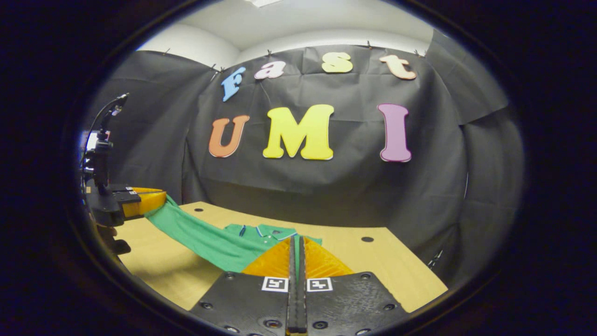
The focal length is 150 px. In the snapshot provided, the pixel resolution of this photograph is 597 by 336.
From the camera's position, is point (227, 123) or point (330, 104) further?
point (227, 123)

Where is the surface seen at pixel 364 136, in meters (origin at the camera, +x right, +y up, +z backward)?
(0.282, 0.176, -0.585)

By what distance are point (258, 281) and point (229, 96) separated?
1.191m

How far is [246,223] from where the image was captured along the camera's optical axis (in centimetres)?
62.7

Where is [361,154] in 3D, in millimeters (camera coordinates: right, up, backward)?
(259, 86, -588)

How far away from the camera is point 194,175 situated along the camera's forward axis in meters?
0.839

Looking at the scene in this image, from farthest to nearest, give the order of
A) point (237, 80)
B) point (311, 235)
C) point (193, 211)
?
point (237, 80)
point (193, 211)
point (311, 235)

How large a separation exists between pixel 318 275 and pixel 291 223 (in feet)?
2.127

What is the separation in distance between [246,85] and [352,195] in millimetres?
1051

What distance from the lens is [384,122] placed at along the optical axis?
21.78 inches

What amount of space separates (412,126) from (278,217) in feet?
2.709

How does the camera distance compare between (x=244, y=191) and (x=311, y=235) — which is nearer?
(x=311, y=235)

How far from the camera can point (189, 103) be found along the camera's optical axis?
0.854 m

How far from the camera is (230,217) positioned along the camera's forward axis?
67.1cm

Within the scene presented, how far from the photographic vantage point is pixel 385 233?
0.529 m

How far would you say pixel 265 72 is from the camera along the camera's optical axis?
2.622ft

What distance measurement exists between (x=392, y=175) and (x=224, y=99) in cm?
121.9

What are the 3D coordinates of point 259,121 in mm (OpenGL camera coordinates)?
(-226, 322, -769)

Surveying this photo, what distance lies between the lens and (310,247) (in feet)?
0.375

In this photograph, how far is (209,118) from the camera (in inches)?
34.68

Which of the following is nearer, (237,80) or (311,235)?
(311,235)

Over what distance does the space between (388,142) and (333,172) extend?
0.956ft

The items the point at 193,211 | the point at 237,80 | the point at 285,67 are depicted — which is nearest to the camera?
the point at 193,211
